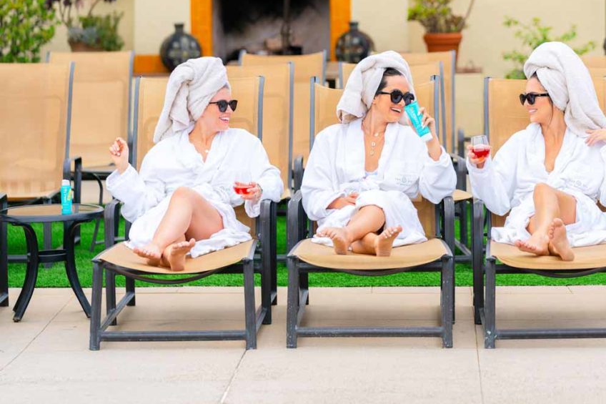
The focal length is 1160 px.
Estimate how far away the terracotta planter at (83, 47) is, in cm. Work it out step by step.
Endpoints: (70, 48), (102, 48)
True size: about 33.3 cm
Apparent size = 102 - 70 = 32 px
Depth = focal length * true size / apparent size = 1160 * 33.3 / 32 = 1207.1 cm
